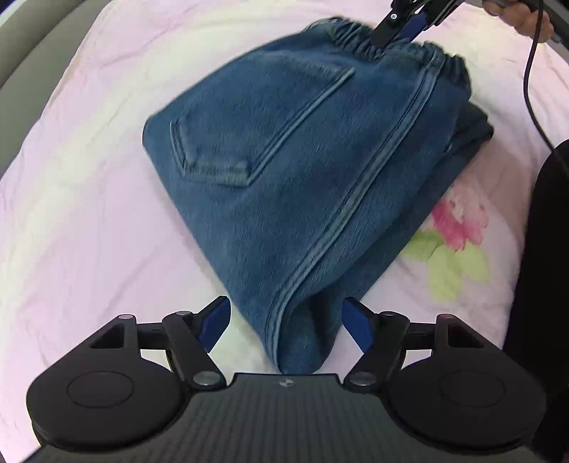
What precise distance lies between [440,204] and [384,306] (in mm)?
97

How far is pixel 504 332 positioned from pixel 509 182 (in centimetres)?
14.2

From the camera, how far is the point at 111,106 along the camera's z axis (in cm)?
38.9

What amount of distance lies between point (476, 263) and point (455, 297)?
0.112 feet

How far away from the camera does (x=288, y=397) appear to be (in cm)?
5.5

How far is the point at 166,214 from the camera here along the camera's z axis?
0.831 ft

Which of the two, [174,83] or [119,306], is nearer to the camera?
[119,306]

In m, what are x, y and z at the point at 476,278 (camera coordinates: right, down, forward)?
(0.144, 0.031, 0.169)

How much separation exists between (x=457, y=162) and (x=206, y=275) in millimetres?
243

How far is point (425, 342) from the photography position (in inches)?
3.29

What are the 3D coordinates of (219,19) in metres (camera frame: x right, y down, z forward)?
(-0.164, -0.497, 0.429)

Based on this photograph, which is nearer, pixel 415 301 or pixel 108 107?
pixel 415 301

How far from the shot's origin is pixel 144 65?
0.422m

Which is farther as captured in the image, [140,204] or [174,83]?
[174,83]

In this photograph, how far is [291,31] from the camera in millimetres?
346

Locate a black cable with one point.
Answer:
[526, 89]

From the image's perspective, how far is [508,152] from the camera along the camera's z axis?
198 mm

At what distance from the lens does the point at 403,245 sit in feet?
0.611

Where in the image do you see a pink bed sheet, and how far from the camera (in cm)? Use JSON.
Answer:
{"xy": [78, 213], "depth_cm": 30.4}
